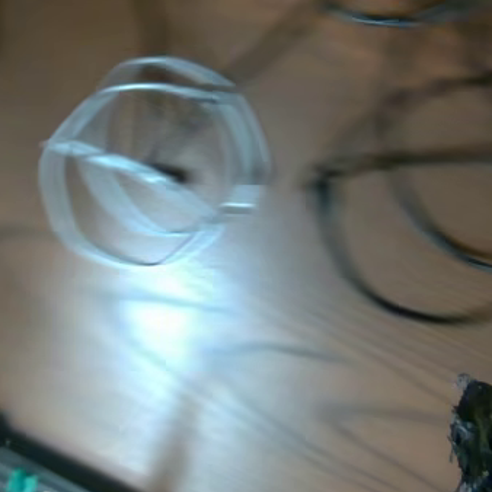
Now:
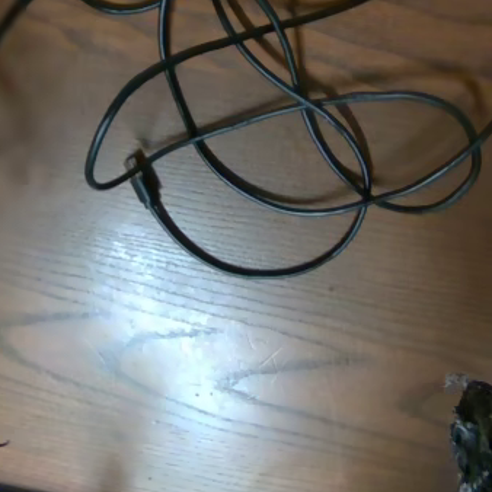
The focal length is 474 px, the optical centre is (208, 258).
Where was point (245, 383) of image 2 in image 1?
[353, 421]
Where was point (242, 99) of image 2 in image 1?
[456, 137]
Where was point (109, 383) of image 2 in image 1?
[209, 382]
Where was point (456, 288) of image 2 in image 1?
out of view
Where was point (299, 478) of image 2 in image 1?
out of view
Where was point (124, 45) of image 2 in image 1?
[353, 52]
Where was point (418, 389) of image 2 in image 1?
out of view
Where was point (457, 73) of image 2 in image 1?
out of view
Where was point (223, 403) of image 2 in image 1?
[320, 434]
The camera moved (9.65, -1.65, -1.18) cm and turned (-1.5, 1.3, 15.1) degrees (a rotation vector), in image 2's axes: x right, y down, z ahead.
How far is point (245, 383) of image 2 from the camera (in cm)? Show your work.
Same point in image 1: (353, 421)
Lens distortion: small
Without the rotation = (353, 421) rotated by (1.5, -1.3, -15.1) degrees = (376, 365)
Parallax in x = 376 - 245 = 131 px
Pixels from centre = 376 - 208 = 168 px
Depth = (focal length × move right - pixels from centre × move ahead) / parallax = (474 × 9.65 - 168 × (-1.18)) / 131 = (4574.1 - (-198.24)) / 131 = 4772.34 / 131 = 36.4 cm
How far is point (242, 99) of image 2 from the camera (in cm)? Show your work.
Same point in image 1: (456, 137)
Lens distortion: small
Without the rotation = (456, 137) rotated by (1.5, -1.3, -15.1) degrees = (403, 66)
Parallax in x = 403 - 242 = 161 px
Pixels from centre = 403 - 208 = 195 px
Depth = (focal length × move right - pixels from centre × move ahead) / parallax = (474 × 9.65 - 195 × (-1.18)) / 161 = (4574.1 - (-230.1)) / 161 = 4804.2 / 161 = 29.8 cm
